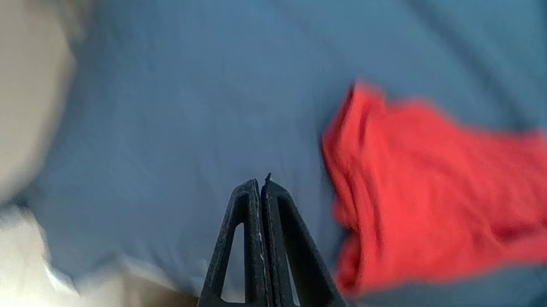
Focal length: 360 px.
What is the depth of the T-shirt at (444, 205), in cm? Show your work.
True size: about 19.7 cm
Edges: (430, 104), (455, 280)
Size in the image = sqrt((455 - 430)^2 + (280 - 104)^2) = 178 px
Depth = focal length * true size / size in the image = 360 * 19.7 / 178 = 39.8 cm
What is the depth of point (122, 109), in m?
0.30
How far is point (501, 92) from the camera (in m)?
0.47
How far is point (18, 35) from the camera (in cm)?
87.4
